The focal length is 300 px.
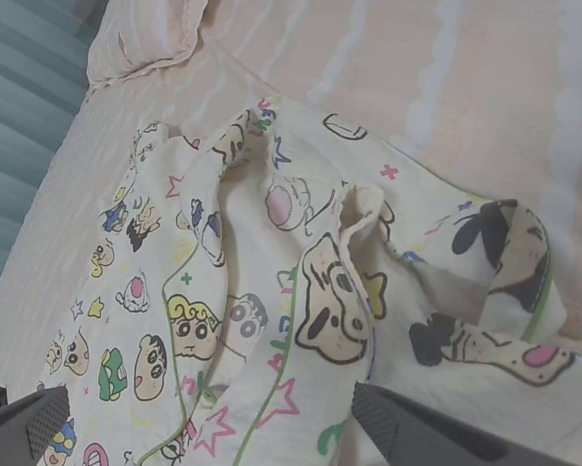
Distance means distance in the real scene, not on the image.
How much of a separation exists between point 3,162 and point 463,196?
5.358 ft

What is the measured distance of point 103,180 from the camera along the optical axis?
1.333 ft

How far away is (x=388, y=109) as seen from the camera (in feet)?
0.587

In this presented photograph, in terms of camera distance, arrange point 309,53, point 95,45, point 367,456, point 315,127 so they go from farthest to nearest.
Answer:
1. point 95,45
2. point 309,53
3. point 315,127
4. point 367,456

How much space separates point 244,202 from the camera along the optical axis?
18.3cm

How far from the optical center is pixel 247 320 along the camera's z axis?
17.6cm

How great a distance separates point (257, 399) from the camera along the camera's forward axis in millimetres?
117

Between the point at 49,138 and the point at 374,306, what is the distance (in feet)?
5.230

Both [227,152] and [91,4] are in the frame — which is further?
[91,4]

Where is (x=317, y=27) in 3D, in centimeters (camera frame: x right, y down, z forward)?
(3.2, -18.0, 24.7)

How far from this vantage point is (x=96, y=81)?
0.721 metres

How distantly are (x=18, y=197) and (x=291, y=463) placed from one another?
1620 mm

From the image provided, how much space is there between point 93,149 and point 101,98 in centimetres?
26.0

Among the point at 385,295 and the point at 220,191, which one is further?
the point at 220,191

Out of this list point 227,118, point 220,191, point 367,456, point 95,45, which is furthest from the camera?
point 95,45

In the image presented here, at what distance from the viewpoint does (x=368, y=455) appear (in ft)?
0.351

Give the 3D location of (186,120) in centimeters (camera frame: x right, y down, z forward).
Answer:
(-10.9, -12.5, 30.9)

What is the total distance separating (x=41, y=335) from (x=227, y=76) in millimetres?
465

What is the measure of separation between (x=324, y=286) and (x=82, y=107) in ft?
3.681

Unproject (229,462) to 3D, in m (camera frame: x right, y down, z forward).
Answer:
(-0.020, 0.096, 0.107)

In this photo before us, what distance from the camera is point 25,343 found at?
0.398 metres

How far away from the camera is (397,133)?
0.170 meters

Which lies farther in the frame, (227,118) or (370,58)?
(227,118)
